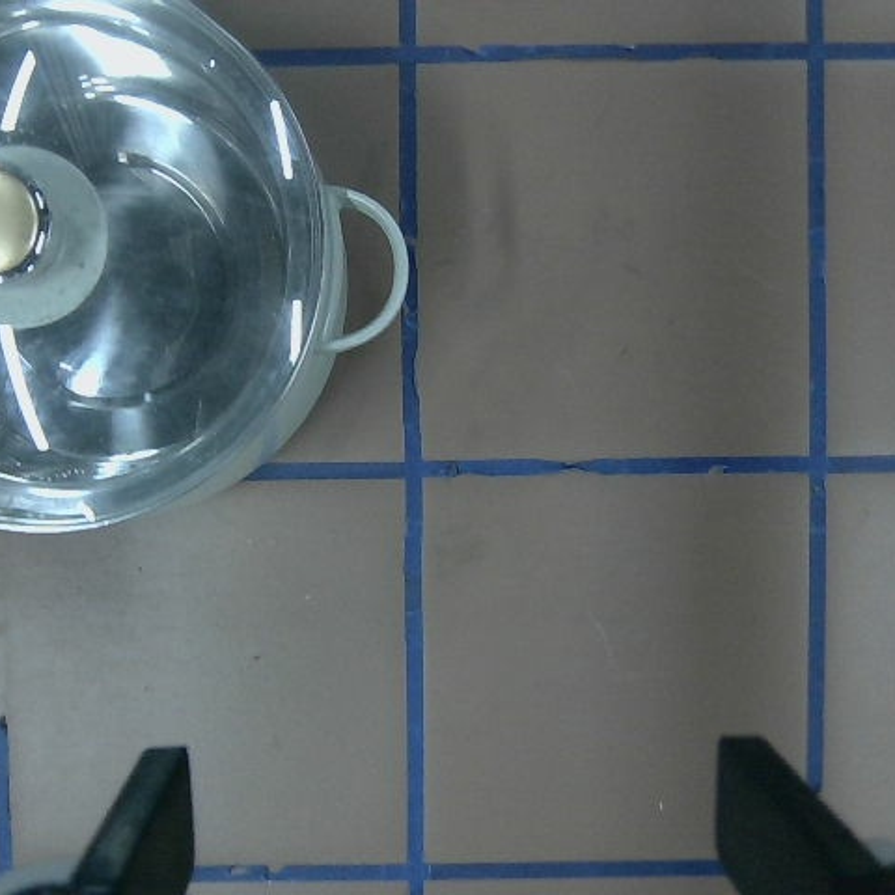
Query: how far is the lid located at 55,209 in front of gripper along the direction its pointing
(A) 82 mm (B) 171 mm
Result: (B) 171 mm
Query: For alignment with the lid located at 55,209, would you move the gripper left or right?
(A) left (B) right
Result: (A) left
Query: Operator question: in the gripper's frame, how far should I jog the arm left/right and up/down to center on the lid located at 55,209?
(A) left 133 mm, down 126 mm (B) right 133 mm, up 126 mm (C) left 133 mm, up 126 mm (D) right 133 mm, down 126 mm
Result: (C) left 133 mm, up 126 mm
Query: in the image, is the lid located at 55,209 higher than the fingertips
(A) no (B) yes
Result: (B) yes
